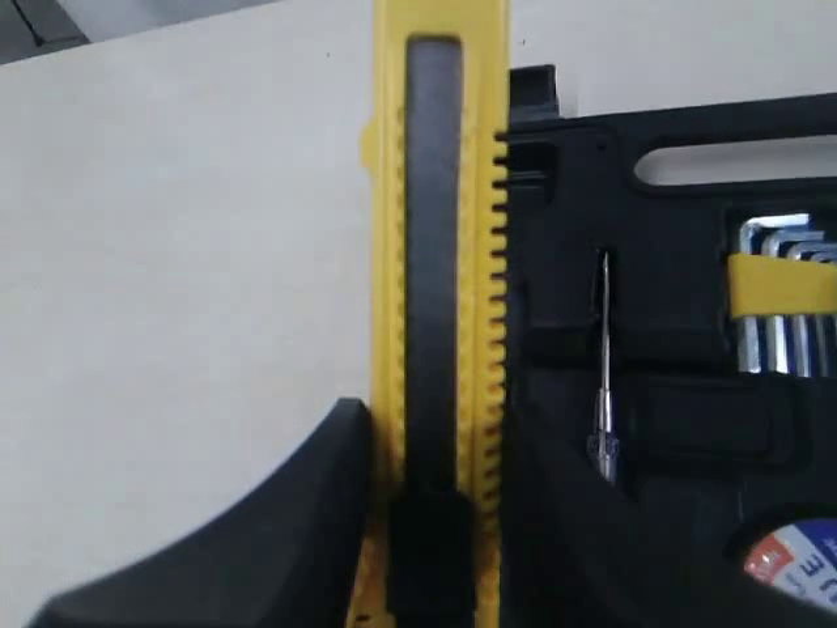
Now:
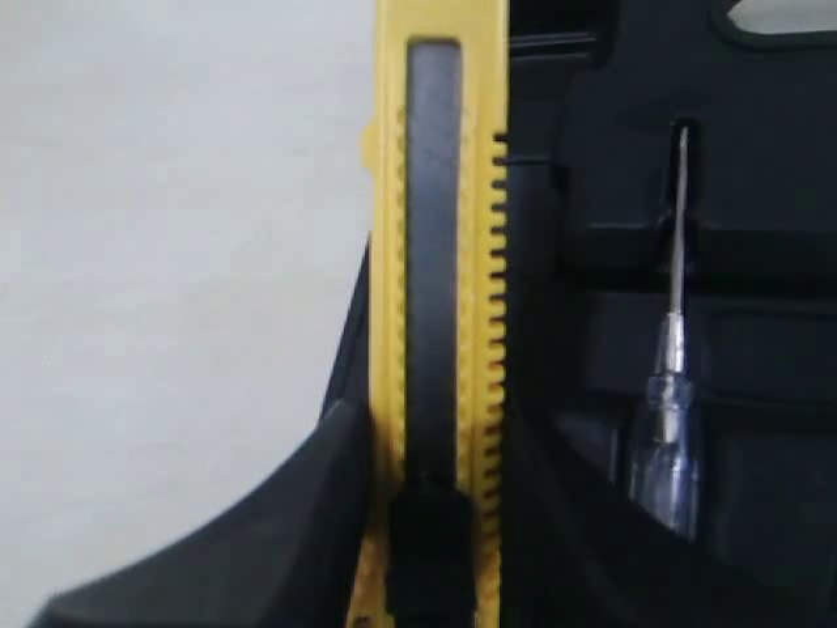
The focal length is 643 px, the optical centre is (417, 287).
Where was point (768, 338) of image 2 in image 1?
[670, 404]
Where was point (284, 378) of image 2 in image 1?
hidden
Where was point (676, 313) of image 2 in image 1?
[605, 389]
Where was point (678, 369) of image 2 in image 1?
[608, 430]
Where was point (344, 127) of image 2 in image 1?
[358, 241]
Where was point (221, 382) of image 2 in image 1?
[272, 449]
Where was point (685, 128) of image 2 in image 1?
[607, 254]
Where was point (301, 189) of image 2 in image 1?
[327, 291]
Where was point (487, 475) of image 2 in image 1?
moved
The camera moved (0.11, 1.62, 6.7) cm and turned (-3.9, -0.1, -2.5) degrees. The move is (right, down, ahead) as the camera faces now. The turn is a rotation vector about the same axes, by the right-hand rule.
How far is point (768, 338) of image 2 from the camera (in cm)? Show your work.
Same point in image 1: (670, 404)
Lens distortion: small
Corrected for the turn = (670, 404) rotated by (3.9, 0.1, 2.5) degrees = (664, 370)
Parallax in x = 664 - 768 = -104 px
Pixels from centre = 664 - 417 = 247 px
Depth = (focal length * move right - pixels from centre * move ahead) / parallax = (643 * 0.11 - 247 * 6.7) / (-104) = (70.73 - 1654.9) / (-104) = -1584.17 / (-104) = 15.2 cm
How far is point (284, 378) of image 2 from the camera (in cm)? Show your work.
Same point in image 1: hidden, so can't triangulate
Estimated depth ~ 21.0 cm
